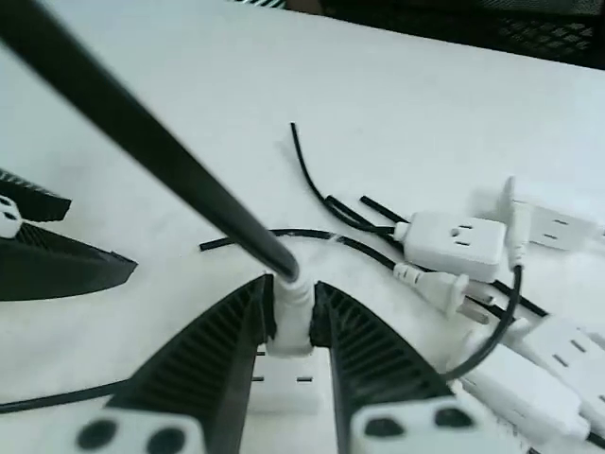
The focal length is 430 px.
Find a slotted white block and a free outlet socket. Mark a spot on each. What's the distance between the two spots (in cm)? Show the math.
Slotted white block: at (285, 386), depth ≈ 21.4 cm
Free outlet socket: at (454, 241), depth ≈ 23.1 cm
Offset in the image plane ≈ 11.5 cm
Depth offset = 23.1 − 21.4 = 1.7 cm
Distance = √(offset in the image plane² + depth offset²) = √(11.5² + 1.7²) = 11.6 cm
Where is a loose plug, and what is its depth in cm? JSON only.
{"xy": [437, 287], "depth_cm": 22.5}
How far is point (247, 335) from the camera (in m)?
0.109
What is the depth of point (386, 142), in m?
0.328
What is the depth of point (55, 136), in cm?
37.6
